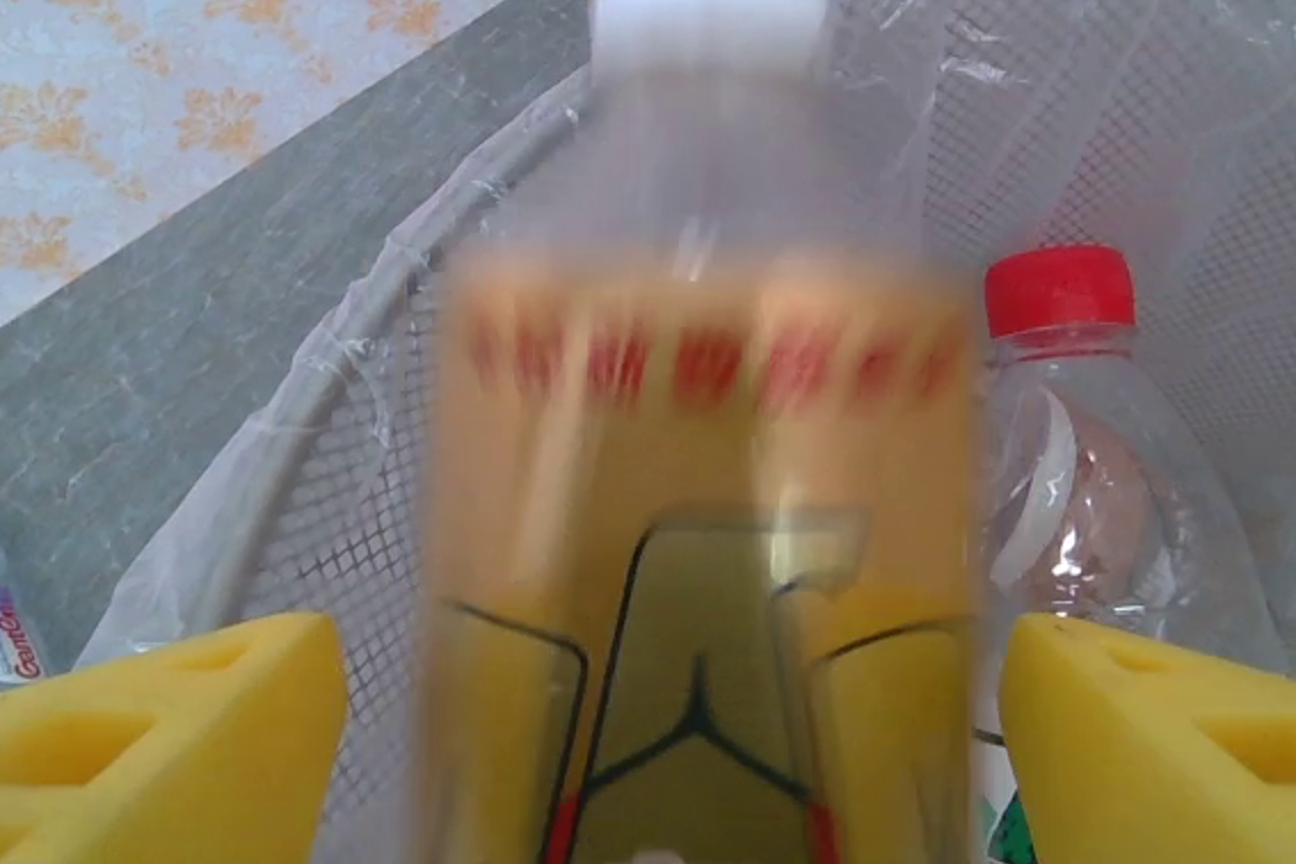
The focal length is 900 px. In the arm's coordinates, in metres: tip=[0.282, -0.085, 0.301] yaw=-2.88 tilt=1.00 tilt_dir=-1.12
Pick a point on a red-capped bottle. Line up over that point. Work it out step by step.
Red-capped bottle: pixel (1061, 442)
Where the gripper would land: (888, 777)
Offset right in the image ≈ 0.060 m
Offset up in the image ≈ 0.063 m
Image right, in the arm's axes = (cos(yaw), sin(yaw)) = (cos(-2.88), sin(-2.88)) = (-0.966, -0.259)
Image up, in the arm's axes = (-sin(yaw), cos(yaw)) = (0.259, -0.966)
Move = offset right · image right + offset up · image up = 0.060 · (-0.966, -0.259) + 0.063 · (0.259, -0.966) = (-0.042, -0.076) m
Goal = tip + move = (0.282, -0.085) + (-0.042, -0.076) = (0.240, -0.161) m
Length of the move = √((-0.042)² + (-0.076)²) = 0.087 m
Already lined up (within 0.02 m)? 0.087 ≥ 0.02, so no
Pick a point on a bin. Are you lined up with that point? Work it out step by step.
Bin: pixel (1210, 122)
Where the gripper would land: (888, 777)
Offset right in the image ≈ 0.087 m
Offset up in the image ≈ 0.096 m
Image right, in the arm's axes = (cos(yaw), sin(yaw)) = (cos(-2.88), sin(-2.88)) = (-0.966, -0.259)
Image up, in the arm's axes = (-sin(yaw), cos(yaw)) = (0.259, -0.966)
Move = offset right · image right + offset up · image up = 0.087 · (-0.966, -0.259) + 0.096 · (0.259, -0.966) = (-0.059, -0.115) m
Goal = tip + move = (0.282, -0.085) + (-0.059, -0.115) = (0.223, -0.200) m
Length of the move = √((-0.059)² + (-0.115)²) = 0.129 m
Lined up (within 0.02 m)? 0.129 ≥ 0.02, so no
